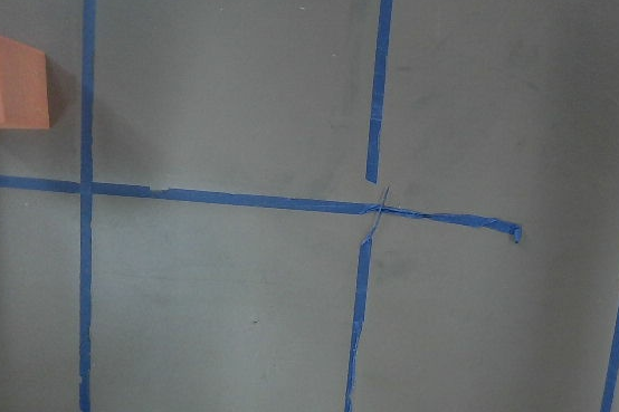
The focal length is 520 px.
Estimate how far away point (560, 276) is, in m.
0.463
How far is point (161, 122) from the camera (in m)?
0.441
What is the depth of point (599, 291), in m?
0.466
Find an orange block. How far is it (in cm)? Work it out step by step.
Position in the image: (19, 90)
Edge pixels: (20, 42), (20, 127)
Span in the image = 127 - 42 = 85 px
Real span ≈ 6.6 cm
Distance from the camera = focal length * real span / span in the image = 520 * 6.6 / 85 = 40.4 cm
